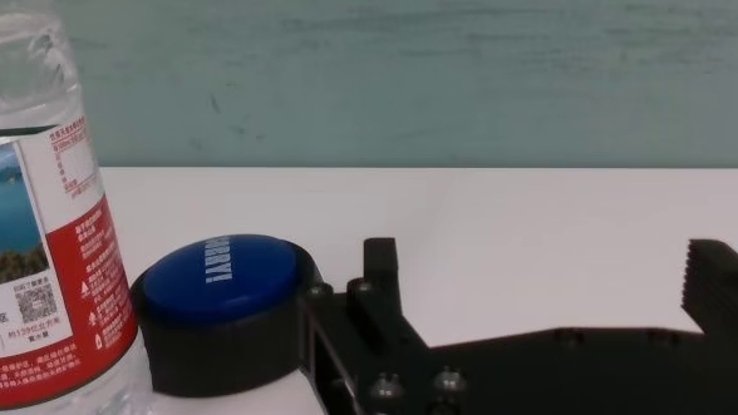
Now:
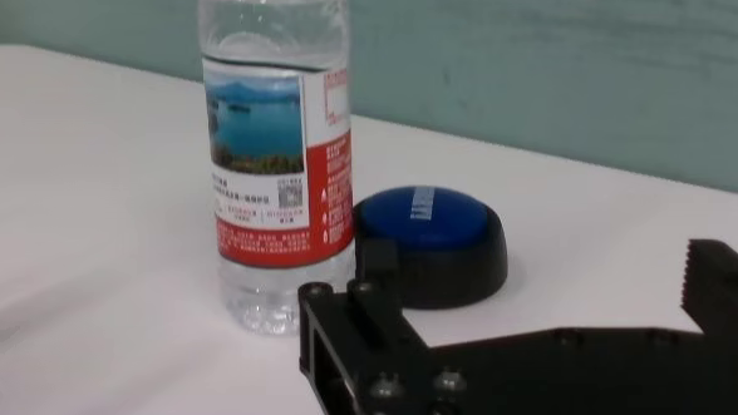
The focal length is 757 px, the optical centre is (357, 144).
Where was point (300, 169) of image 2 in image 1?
[43, 265]
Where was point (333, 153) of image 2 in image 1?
[86, 232]
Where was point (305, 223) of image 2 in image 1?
[66, 333]
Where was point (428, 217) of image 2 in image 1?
[229, 276]
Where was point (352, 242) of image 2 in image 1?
[138, 336]
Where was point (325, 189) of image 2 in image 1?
[85, 281]
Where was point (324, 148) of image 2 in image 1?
[72, 229]
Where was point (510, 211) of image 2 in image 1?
[316, 240]
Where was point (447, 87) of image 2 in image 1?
[218, 117]
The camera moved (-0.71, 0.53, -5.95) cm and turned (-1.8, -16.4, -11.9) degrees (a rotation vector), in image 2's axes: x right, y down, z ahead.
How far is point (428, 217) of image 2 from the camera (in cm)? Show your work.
Same point in image 1: (229, 276)
Lens distortion: small
With the camera's turn undone = (229, 276) rotated by (1.8, 16.4, 11.9) degrees = (424, 244)
Disparity in y = 244 − 217 = 27 px
Pixels from centre = 244 − 144 = 100 px
Depth = (focal length × move down − pixels from centre × move ahead) ÷ disparity = (757 × 0.53 − 100 × (-5.95)) ÷ 27 = (401.21 − (-595)) ÷ 27 = 996.21 ÷ 27 = 36.9 cm
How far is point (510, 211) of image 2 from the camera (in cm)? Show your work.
Same point in image 1: (316, 240)
Lens distortion: small
With the camera's turn undone = (316, 240) rotated by (1.8, 16.4, 11.9) degrees = (517, 230)
Disparity in y = 230 − 211 = 19 px
Pixels from centre = 230 − 144 = 86 px
Depth = (focal length × move down − pixels from centre × move ahead) ÷ disparity = (757 × 0.53 − 86 × (-5.95)) ÷ 19 = (401.21 − (-511.7)) ÷ 19 = 912.91 ÷ 19 = 48.0 cm
